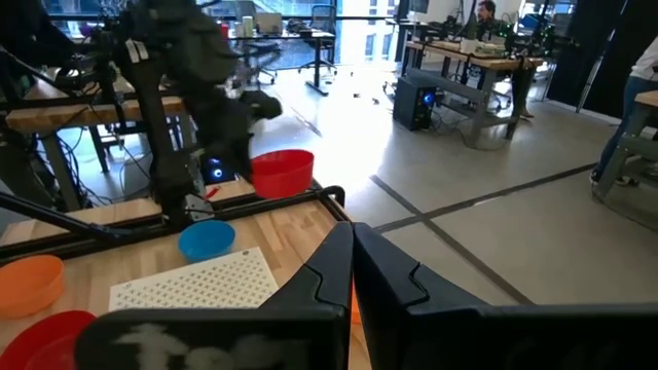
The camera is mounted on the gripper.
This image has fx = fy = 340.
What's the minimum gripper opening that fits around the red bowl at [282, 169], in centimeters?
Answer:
I'd say 9.3 centimeters.
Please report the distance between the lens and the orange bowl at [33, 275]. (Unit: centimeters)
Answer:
It's 62.0 centimeters away.
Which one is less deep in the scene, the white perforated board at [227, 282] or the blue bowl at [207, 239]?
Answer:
The white perforated board is nearer.
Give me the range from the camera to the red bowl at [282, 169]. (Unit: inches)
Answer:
Maybe 21.8 inches.
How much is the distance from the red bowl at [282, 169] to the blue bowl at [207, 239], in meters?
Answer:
approx 0.311 meters
